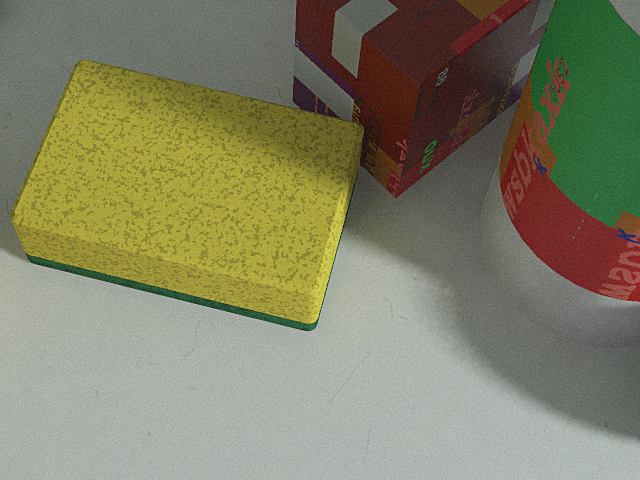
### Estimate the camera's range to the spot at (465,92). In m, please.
It's roughly 0.387 m from the lens.

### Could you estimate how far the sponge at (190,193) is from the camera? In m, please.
0.375 m, roughly.

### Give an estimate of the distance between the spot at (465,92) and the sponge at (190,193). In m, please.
About 0.102 m, straight-line.

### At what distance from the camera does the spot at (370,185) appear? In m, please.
It's 0.419 m away.

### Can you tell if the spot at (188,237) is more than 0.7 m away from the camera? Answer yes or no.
No

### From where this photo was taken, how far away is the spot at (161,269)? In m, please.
Estimated at 0.373 m.

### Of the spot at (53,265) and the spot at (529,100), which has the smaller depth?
That would be the spot at (529,100).

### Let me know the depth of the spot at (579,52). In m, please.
Roughly 0.288 m.

